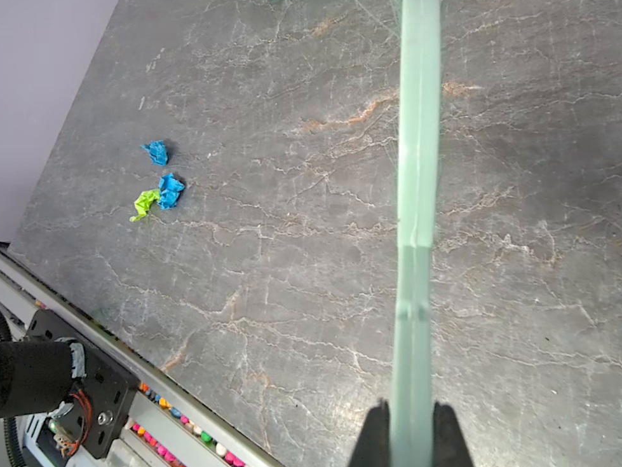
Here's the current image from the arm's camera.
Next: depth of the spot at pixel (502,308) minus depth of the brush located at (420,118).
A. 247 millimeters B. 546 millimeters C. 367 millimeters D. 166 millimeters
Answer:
D.
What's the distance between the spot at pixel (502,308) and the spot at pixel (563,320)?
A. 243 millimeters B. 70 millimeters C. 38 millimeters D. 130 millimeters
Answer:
C.
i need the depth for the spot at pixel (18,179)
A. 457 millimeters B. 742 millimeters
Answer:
B.
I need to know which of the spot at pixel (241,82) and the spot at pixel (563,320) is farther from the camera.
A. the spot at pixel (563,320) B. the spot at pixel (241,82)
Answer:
B.
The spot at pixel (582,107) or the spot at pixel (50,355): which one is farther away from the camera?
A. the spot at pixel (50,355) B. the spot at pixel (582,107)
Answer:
A.
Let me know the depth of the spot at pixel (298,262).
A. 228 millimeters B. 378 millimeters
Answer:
B.
